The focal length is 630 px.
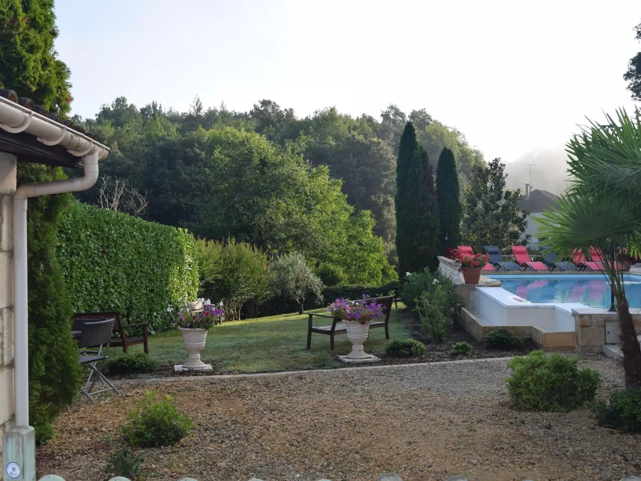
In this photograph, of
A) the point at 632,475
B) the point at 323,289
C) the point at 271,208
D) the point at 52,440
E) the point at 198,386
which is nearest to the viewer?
the point at 632,475

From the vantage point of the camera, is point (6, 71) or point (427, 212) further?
point (427, 212)

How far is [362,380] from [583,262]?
14413mm

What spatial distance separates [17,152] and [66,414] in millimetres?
2839

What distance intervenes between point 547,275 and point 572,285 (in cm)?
152

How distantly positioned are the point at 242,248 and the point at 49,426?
45.0 feet

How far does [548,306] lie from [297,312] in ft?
35.8

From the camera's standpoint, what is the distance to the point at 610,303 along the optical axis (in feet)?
35.0

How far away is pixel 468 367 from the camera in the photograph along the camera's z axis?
7.79 metres

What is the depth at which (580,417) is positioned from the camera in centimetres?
525

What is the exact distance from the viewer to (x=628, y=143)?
5.18 m

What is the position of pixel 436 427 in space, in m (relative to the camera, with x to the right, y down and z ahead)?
(0.93, 1.51, 5.09)

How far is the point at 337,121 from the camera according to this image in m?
44.6

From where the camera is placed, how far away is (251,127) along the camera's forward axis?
40890mm

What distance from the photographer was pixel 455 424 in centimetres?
517

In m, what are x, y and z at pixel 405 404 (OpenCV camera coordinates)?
(0.80, 1.55, 5.97)

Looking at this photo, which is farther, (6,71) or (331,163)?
(331,163)

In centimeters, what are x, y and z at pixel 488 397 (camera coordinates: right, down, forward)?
(165, 154, 619)

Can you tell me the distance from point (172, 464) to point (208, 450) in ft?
1.25

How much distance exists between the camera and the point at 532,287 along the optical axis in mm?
18136

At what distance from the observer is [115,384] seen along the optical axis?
7.18m

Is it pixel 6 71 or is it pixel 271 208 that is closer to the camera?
pixel 6 71

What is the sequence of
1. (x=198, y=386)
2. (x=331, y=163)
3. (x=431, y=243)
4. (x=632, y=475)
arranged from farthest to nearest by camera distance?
(x=331, y=163), (x=431, y=243), (x=198, y=386), (x=632, y=475)
